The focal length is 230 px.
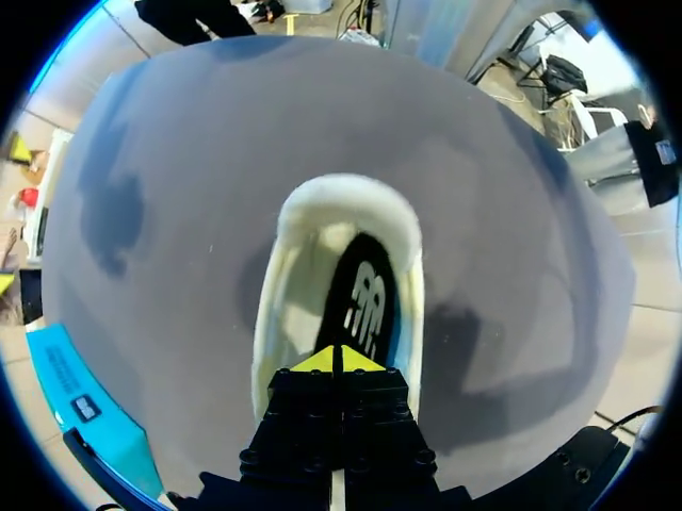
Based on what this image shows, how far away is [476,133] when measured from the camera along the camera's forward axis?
0.592ft

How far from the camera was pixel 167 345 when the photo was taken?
7.02 inches

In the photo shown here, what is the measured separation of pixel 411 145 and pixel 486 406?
0.290 m

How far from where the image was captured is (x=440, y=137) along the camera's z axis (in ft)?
0.592

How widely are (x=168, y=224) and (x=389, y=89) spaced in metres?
0.268

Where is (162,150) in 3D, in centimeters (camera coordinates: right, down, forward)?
(-21.2, -13.2, 18.3)

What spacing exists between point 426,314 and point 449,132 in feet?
0.587

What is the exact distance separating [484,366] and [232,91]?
0.408 meters

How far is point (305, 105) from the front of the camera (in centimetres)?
18.2

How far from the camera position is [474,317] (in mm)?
177

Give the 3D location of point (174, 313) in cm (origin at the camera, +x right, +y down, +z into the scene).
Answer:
(-16.7, 5.3, 17.9)

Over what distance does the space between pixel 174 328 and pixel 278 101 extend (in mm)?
256

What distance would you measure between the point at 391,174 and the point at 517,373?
10.28 inches

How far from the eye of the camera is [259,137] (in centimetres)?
18.2

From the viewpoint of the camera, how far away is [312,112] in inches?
7.17

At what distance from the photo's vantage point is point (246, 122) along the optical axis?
18.3 centimetres

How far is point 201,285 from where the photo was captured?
0.589 feet

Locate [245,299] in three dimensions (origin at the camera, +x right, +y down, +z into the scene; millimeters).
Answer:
(-80, 33, 179)
